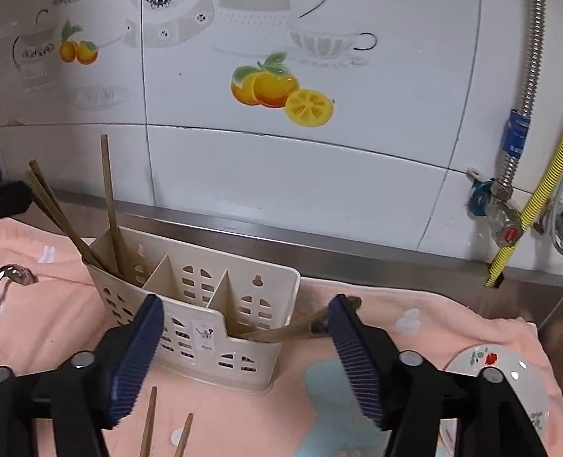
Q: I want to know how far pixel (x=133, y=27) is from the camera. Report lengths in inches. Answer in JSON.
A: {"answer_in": 9.3}
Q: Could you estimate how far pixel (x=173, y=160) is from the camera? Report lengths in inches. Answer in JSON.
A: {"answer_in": 12.8}
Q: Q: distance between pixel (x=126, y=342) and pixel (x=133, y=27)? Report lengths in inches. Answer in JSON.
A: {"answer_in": 12.0}
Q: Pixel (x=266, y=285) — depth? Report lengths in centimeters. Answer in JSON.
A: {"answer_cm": 27.6}
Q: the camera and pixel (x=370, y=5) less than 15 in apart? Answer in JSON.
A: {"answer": true}
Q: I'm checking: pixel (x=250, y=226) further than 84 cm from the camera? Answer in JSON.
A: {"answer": false}
